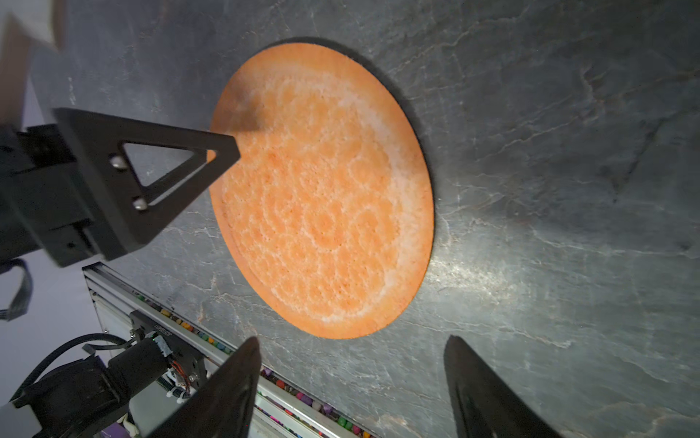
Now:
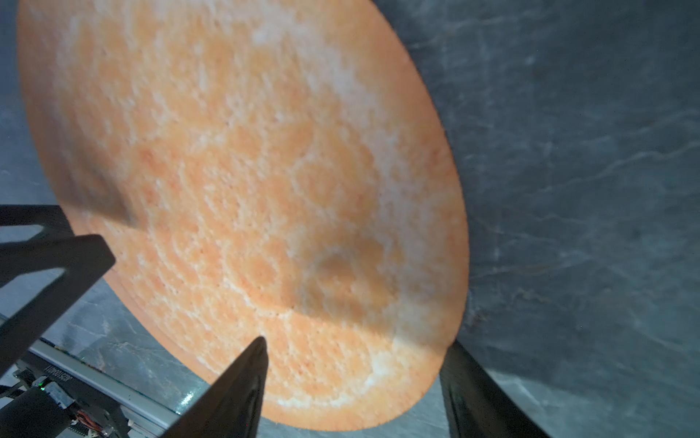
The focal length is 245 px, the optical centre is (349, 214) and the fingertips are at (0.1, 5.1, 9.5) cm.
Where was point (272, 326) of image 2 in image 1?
[326, 259]
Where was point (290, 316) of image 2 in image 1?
[338, 251]
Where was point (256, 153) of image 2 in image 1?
[331, 155]
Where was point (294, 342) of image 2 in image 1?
[338, 269]
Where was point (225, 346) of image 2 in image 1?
[293, 277]
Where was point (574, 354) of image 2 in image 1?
[508, 257]
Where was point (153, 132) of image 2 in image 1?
[279, 144]
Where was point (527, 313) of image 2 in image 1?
[479, 233]
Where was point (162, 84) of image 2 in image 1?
[290, 121]
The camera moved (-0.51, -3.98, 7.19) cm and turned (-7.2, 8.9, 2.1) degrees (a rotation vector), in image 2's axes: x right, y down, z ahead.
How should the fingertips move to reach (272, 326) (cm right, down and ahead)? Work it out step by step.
In image 1: (326, 259)
Lens distortion: small
With the camera's turn undone = (326, 259) rotated by (7.2, -8.9, -2.1) degrees = (288, 230)
Disparity in y = 230 - 326 = -96 px
Pixels from centre = 230 - 214 = 16 px
Depth = (focal length × move down - pixels from centre × move ahead) / disparity = (245 × (-3.98) - 16 × 7.19) / (-96) = (-975.1 - 115.04) / (-96) = -1090.14 / (-96) = 11.4 cm
Right of the camera ≈ -3.6 cm
Down from the camera ≈ 4.8 cm
Offset = (right, down, depth) - fingertips = (-3.6, 4.8, 11.4) - (0.1, 5.1, 9.5) = (-3.7, -0.3, 1.9) cm
Between the fingers? no
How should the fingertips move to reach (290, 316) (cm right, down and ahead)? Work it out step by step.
In image 1: (338, 251)
Lens distortion: small
With the camera's turn undone = (338, 251) rotated by (7.2, -8.9, -2.1) degrees = (300, 221)
Disparity in y = 221 - 316 = -95 px
Pixels from centre = 221 - 214 = 7 px
Depth = (focal length × move down - pixels from centre × move ahead) / disparity = (245 × (-3.98) - 7 × 7.19) / (-95) = (-975.1 - 50.33) / (-95) = -1025.43 / (-95) = 10.8 cm
Right of the camera ≈ -2.6 cm
Down from the camera ≈ 4.2 cm
Offset = (right, down, depth) - fingertips = (-2.6, 4.2, 10.8) - (0.1, 5.1, 9.5) = (-2.7, -0.9, 1.3) cm
Between the fingers? no
